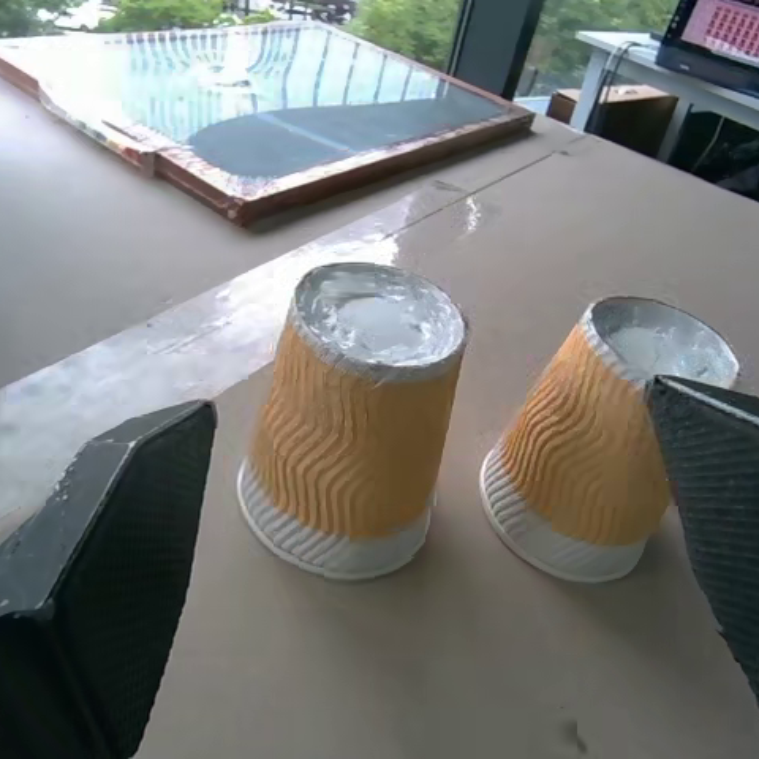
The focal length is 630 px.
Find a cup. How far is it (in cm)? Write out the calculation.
Location: (573, 481)
Opposite edges: (532, 563), (671, 307)
Apparent span = sqrt((671 - 532)**2 + (563 - 307)**2) = 291 px
Physical span ~ 10.2 cm
Distance from the camera = focal length * physical span / apparent span = 630 * 10.2 / 291 = 22.1 cm
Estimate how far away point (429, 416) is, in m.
0.18
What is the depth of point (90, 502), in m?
0.07
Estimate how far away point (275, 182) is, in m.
0.39
